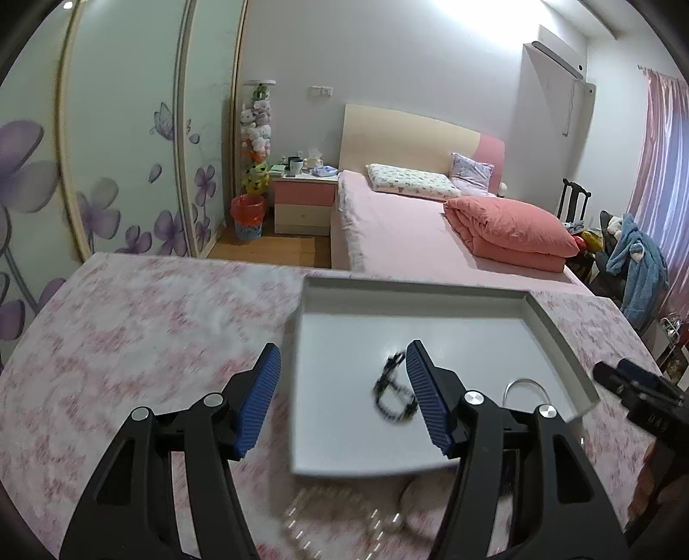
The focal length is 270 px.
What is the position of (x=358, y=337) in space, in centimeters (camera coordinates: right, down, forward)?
(1.6, 6.0, 27.4)

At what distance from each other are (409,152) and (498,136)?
940 millimetres

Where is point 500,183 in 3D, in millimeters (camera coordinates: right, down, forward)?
(1477, -908, 2071)

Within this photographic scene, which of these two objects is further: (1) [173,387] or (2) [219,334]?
(2) [219,334]

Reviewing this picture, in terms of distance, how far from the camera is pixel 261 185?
1866 millimetres

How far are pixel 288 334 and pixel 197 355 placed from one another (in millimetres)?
97

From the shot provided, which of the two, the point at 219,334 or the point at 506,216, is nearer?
the point at 219,334

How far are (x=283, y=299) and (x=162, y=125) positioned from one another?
1.241 meters

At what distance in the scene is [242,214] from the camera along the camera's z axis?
176.9 cm

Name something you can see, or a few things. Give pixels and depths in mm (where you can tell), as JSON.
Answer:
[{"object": "shallow grey tray", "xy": [560, 340], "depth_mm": 256}, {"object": "floral tablecloth", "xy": [129, 328], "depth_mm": 229}, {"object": "black bead bracelet", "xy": [390, 388]}, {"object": "bed", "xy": [431, 233], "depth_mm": 1300}]

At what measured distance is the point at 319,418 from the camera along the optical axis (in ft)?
0.639

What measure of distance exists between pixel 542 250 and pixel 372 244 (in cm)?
89.3

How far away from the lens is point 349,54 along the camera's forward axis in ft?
4.960

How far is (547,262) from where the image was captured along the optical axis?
1.122m

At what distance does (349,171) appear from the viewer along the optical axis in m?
2.005

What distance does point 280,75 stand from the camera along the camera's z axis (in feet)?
5.155

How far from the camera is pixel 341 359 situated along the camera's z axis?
0.814ft

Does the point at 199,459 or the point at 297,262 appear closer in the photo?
the point at 199,459
